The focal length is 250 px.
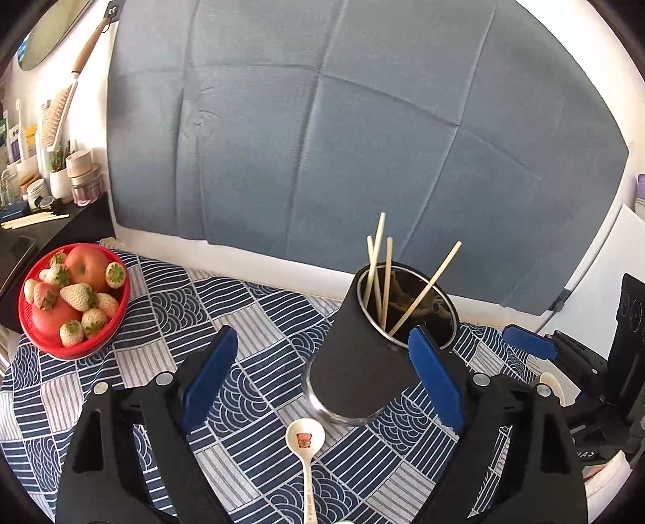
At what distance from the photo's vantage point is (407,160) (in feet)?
1.05

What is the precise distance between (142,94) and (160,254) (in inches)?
12.05

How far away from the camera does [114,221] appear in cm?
39.4

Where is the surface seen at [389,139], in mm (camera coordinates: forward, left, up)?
(304, -94, 168)

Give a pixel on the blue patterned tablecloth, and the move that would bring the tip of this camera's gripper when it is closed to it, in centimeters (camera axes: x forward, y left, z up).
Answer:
[258, 322], offset (20.2, 8.8, -5.0)

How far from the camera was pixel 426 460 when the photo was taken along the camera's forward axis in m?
0.22

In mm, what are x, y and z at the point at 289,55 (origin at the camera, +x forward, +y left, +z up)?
(236, 41, 266)

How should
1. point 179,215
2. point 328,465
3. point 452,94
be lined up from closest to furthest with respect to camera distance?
point 328,465, point 452,94, point 179,215

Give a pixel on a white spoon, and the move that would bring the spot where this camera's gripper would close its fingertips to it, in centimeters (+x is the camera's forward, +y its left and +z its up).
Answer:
(305,443), offset (8.5, 1.7, -16.2)

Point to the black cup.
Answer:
(363,362)

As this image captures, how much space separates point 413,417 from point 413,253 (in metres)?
0.27

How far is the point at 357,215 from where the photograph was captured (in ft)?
1.25

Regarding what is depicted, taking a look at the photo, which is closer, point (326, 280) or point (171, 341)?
point (171, 341)

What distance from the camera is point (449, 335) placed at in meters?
0.19

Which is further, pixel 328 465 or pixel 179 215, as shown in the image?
pixel 179 215

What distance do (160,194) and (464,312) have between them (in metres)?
0.66

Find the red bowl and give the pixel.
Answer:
(75,318)

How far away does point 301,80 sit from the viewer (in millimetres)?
257

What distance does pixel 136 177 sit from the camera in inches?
13.32

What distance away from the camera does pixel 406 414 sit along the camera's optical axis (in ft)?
0.89

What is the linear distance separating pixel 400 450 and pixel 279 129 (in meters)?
0.44
